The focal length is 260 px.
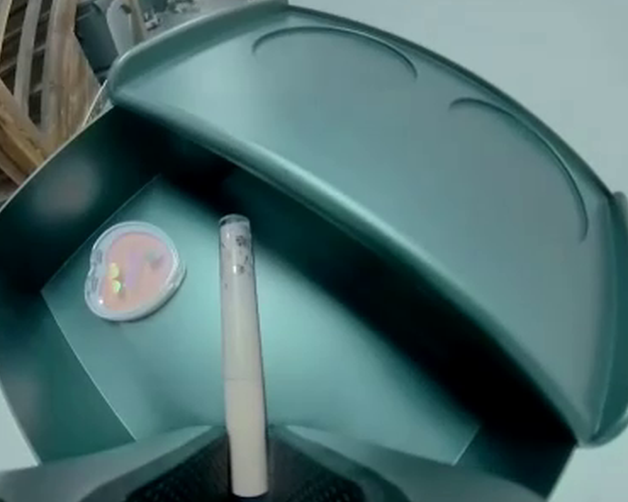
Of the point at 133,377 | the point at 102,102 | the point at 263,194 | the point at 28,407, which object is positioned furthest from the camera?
the point at 102,102

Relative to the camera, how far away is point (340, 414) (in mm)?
97

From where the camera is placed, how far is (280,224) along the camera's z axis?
134mm

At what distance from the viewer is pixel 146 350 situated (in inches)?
3.76

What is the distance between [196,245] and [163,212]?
3.2 centimetres

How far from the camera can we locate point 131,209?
0.13 meters

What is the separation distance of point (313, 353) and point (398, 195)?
72 millimetres

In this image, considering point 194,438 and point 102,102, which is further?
point 102,102

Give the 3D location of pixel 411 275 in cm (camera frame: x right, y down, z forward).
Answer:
(2.7, 0.6, 7.0)

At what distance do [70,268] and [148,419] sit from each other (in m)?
0.10

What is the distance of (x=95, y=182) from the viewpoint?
0.350ft

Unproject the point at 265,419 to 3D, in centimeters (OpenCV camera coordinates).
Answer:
(-1.9, 7.7, 9.9)

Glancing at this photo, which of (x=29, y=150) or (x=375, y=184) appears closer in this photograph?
(x=375, y=184)

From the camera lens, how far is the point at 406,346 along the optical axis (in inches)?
4.51

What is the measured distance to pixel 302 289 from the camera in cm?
11.9

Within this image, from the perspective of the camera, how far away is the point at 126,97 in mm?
89

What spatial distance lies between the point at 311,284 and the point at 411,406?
2.87 inches

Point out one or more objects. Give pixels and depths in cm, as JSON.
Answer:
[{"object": "open dark green box", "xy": [384, 338], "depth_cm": 11.5}, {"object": "round pink compact", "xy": [133, 268], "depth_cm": 10.6}]
